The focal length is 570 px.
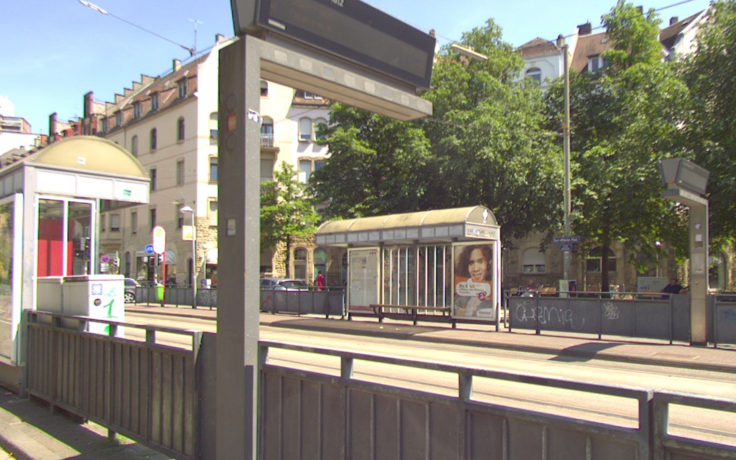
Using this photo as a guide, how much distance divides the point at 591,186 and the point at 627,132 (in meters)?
3.65

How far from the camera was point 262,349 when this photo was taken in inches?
451

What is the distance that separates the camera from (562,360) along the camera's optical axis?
961cm

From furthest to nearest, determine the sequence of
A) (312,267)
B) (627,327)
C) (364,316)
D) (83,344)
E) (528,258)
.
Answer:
1. (312,267)
2. (528,258)
3. (364,316)
4. (627,327)
5. (83,344)

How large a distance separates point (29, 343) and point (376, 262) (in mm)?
10537

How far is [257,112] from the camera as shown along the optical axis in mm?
3306

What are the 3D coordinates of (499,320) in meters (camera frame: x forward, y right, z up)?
(13.07, 3.10, -2.07)

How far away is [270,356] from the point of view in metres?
10.6

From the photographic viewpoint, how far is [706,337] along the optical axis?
1002cm

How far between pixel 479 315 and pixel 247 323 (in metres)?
7.49

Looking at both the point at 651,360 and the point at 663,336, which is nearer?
the point at 651,360

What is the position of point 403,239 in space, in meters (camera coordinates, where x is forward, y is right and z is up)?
(13.62, 0.86, -0.24)

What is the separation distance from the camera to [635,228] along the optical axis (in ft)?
78.2

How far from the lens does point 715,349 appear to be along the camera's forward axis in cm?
956

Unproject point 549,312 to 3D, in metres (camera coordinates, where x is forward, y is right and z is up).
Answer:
(12.24, 4.02, -1.77)

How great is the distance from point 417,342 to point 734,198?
11532 millimetres

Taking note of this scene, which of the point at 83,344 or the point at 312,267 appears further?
the point at 312,267

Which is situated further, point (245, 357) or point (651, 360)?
point (245, 357)

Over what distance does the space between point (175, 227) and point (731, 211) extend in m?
40.0

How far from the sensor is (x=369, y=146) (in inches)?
1163

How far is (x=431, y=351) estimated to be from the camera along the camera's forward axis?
11156 mm

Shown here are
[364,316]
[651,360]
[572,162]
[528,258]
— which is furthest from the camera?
[528,258]

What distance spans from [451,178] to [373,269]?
493 inches
